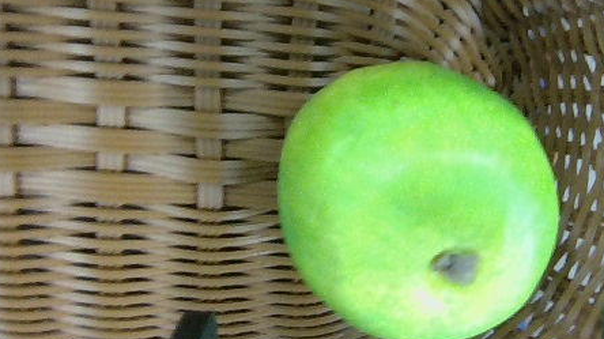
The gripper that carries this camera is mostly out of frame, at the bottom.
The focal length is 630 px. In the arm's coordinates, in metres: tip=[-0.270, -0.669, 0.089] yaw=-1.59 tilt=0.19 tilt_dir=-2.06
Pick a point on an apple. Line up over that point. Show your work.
Apple: at (418, 200)
Where the gripper would land: (399, 308)
Offset right in the picture ≈ 0.005 m
Offset up in the picture ≈ 0.029 m
Picture right, in the arm's axes = (cos(yaw), sin(yaw)) = (cos(-1.59), sin(-1.59)) = (-0.019, -1.000)
Picture up, in the arm's axes = (-sin(yaw), cos(yaw)) = (1.000, -0.019)
Move = offset right * picture right + offset up * picture up = 0.005 * (-0.019, -1.000) + 0.029 * (1.000, -0.019) = (0.029, -0.006) m
New position = tip + move = (-0.270, -0.669) + (0.029, -0.006) = (-0.241, -0.675) m
Distance to move = sqrt(0.029^2 + (-0.006)^2) = 0.030 m
Already lined up (within 0.02 m)? 0.030 >= 0.02, so no
